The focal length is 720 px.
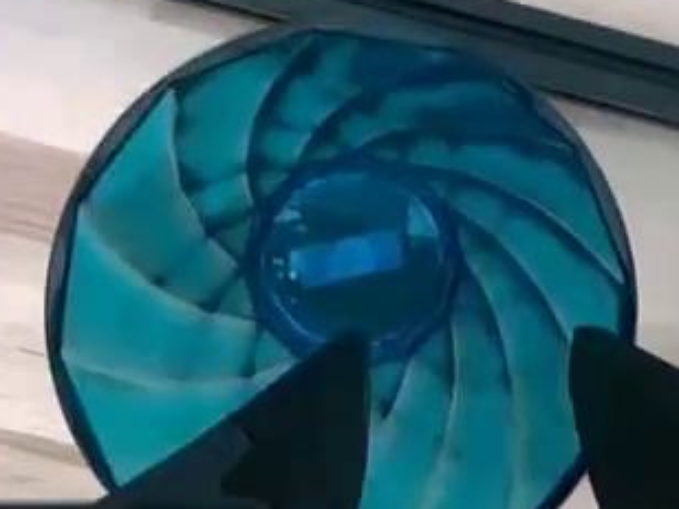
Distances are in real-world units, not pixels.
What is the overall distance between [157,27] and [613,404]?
180mm

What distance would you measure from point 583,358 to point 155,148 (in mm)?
68

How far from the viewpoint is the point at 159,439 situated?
116 millimetres

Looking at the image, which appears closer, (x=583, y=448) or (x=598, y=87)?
(x=583, y=448)

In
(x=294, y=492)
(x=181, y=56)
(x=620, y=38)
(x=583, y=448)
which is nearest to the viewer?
(x=294, y=492)

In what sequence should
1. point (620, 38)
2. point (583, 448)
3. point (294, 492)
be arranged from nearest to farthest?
point (294, 492) < point (583, 448) < point (620, 38)

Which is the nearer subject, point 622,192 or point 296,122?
point 296,122

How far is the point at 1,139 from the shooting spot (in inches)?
8.67

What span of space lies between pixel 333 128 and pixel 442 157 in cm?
1.7

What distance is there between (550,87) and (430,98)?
0.345 ft

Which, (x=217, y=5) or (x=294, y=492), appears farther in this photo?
(x=217, y=5)

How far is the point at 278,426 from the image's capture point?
72 mm

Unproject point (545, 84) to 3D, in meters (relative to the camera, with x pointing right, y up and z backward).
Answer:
(0.059, 0.049, -0.199)

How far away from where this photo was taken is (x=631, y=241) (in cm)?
21.5

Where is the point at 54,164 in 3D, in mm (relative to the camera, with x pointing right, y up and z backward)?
(-85, 27, -220)

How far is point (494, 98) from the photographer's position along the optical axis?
10.7 centimetres

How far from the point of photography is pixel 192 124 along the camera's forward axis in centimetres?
10.6

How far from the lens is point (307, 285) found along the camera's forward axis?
114mm

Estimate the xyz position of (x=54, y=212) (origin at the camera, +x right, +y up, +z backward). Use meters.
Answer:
(-0.085, 0.013, -0.221)

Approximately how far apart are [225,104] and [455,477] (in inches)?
2.64

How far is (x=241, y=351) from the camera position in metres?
0.117

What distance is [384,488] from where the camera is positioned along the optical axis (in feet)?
0.372

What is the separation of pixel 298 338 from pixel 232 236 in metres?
0.019
